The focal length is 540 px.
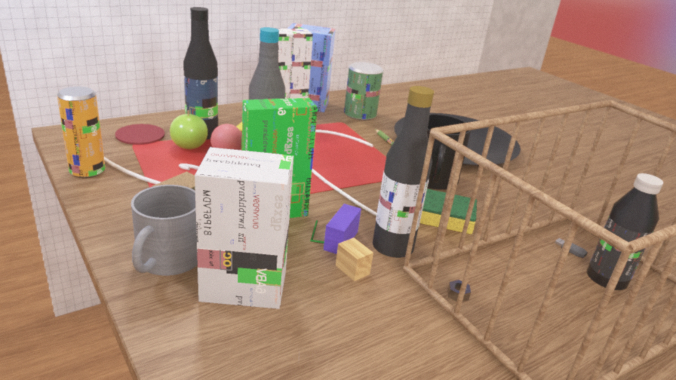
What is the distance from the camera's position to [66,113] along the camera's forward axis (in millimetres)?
786

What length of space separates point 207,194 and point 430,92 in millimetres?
292

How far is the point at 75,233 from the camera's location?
719mm

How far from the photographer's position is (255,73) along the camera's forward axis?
2.822 ft

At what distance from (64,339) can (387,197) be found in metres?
1.066

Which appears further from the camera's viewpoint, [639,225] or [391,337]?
[639,225]

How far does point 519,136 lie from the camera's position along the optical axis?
118.8cm

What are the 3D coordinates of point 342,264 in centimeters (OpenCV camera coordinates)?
(0.6, 9.6, 69.8)

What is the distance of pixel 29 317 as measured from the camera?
4.636ft

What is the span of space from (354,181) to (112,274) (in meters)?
0.420

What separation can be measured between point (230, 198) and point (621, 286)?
0.534 m

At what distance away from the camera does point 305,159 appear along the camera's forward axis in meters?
0.760

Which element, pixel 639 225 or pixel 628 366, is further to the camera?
pixel 639 225

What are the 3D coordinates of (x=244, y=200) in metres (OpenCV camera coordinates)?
(-0.097, 0.011, 0.557)

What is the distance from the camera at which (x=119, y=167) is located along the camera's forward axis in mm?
869

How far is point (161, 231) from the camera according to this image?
24.70 inches

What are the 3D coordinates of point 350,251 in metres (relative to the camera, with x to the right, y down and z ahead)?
(0.016, 0.078, 0.683)

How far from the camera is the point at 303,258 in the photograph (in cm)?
71.7

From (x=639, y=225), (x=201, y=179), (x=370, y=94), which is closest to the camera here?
(x=201, y=179)

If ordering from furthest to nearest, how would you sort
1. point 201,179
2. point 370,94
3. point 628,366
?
point 370,94
point 628,366
point 201,179

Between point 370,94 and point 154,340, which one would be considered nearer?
point 154,340

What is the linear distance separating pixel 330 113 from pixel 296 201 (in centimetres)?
44.5

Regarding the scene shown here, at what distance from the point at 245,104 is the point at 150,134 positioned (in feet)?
1.184
